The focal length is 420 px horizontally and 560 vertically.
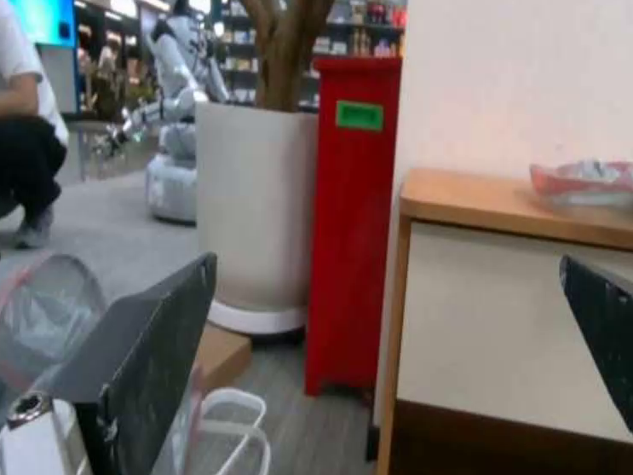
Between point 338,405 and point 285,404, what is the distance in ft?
0.393

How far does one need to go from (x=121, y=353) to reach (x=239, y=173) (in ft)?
3.116

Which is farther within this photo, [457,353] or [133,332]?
[457,353]

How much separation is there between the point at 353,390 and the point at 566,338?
66.7 centimetres

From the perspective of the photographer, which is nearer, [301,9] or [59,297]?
[59,297]

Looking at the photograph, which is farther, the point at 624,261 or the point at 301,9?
the point at 301,9

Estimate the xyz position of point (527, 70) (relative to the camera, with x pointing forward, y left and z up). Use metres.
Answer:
(0.652, -0.339, 0.202)

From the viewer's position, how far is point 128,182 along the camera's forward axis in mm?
3115

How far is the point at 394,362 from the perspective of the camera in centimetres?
43.1

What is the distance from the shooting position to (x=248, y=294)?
1081mm

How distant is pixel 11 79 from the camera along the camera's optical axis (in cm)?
157.8

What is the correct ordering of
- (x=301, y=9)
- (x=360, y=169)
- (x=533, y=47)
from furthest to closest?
(x=301, y=9) → (x=360, y=169) → (x=533, y=47)

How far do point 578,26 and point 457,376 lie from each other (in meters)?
0.488

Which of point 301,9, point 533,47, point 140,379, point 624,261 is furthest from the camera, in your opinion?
point 301,9

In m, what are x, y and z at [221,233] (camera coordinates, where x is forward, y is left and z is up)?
(1.061, 0.234, 0.007)

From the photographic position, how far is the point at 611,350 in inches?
3.71

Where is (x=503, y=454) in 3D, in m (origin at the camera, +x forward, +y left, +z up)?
(0.724, -0.341, -0.297)

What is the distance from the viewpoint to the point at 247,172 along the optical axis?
1.010 m

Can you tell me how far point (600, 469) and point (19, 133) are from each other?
6.239 ft

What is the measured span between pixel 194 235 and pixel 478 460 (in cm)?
164.7

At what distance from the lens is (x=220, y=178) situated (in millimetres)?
1036

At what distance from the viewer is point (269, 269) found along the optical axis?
106.3cm

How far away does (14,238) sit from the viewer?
1.793 meters
